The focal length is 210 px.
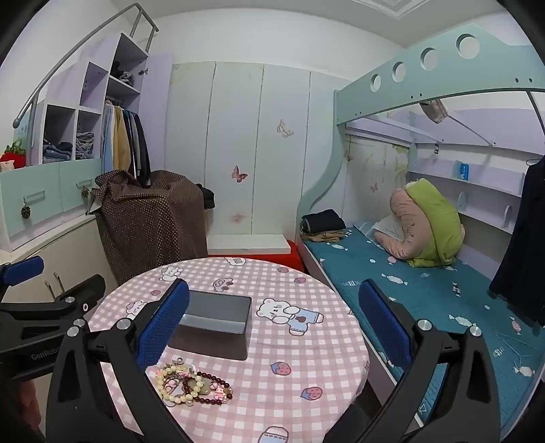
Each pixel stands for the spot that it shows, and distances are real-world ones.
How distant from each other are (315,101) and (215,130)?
2.788 feet

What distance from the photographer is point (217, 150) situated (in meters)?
1.534

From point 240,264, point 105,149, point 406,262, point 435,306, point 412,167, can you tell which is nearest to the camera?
point 240,264

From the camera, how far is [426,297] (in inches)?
32.45

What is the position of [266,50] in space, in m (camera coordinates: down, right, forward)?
(-1.440, -0.046, 1.332)

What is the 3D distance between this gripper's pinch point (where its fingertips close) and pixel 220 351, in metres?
0.237

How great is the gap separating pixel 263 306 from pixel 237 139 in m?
1.399

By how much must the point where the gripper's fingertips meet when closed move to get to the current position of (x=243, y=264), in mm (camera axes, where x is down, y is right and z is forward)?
(88, -87, 474)

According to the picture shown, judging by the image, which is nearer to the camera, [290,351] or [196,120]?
[290,351]

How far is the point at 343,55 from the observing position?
1.400 m

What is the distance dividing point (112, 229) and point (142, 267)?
0.256 m

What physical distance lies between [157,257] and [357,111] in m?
1.471

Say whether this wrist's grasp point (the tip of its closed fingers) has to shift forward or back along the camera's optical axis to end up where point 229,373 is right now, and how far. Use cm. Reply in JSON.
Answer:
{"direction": "forward", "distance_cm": 12.5}

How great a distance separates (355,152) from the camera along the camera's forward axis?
5.469 ft

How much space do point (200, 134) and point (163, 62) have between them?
0.760m

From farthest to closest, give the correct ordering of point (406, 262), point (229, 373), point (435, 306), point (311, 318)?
point (406, 262), point (435, 306), point (311, 318), point (229, 373)

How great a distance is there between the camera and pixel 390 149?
1.691 metres

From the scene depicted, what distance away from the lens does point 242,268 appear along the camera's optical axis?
58.4 centimetres

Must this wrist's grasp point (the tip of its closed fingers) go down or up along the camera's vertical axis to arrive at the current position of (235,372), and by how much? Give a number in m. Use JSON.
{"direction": "down", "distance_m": 0.193}

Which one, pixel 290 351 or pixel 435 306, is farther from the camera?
pixel 435 306

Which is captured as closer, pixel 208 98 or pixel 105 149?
pixel 105 149

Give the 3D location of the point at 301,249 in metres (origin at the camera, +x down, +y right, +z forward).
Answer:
(0.216, 0.228, 1.626)

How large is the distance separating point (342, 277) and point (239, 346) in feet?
2.980

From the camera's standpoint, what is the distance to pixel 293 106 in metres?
1.507

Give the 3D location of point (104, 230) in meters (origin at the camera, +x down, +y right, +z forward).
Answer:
(0.046, -0.890, 0.853)

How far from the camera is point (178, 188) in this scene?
104.5cm

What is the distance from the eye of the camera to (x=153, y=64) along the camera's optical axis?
1.136 metres
